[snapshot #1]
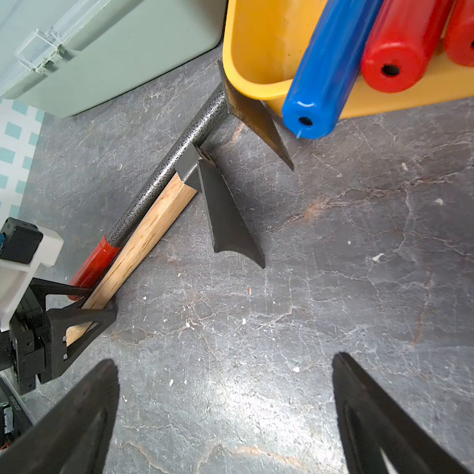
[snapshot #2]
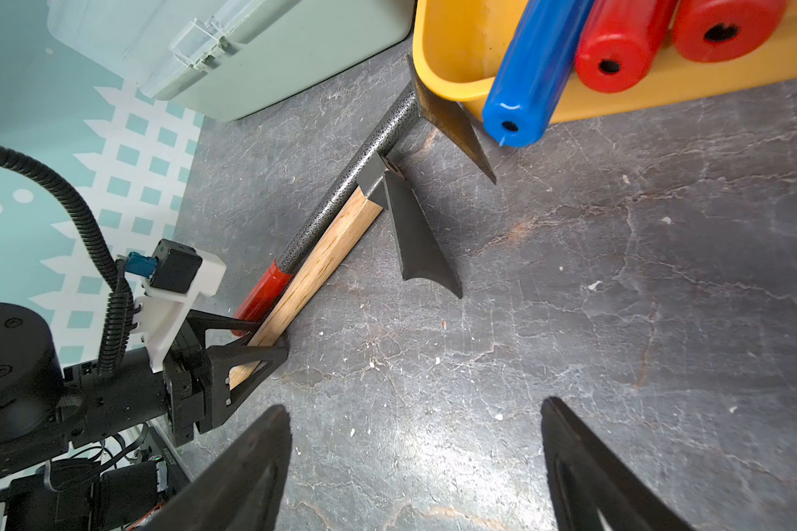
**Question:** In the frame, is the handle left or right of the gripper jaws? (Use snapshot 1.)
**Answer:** right

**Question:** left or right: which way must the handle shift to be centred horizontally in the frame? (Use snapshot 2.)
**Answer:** left

